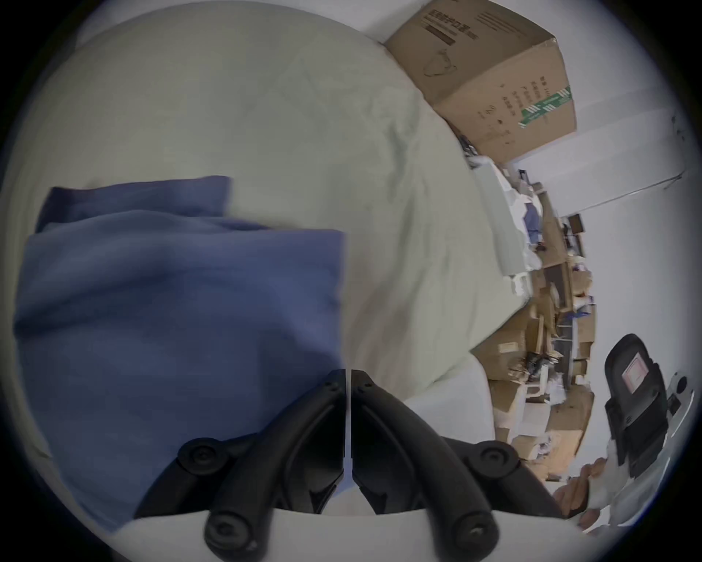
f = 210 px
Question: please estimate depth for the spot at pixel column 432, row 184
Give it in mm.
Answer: 276

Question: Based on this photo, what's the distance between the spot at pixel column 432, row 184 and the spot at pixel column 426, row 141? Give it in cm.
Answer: 11.7

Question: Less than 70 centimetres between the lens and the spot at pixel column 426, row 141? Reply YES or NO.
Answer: YES

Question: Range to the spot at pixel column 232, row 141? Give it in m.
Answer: 0.125

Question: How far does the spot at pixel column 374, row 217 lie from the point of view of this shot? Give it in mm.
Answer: 191

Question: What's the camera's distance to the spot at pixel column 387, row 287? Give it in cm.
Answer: 18.3

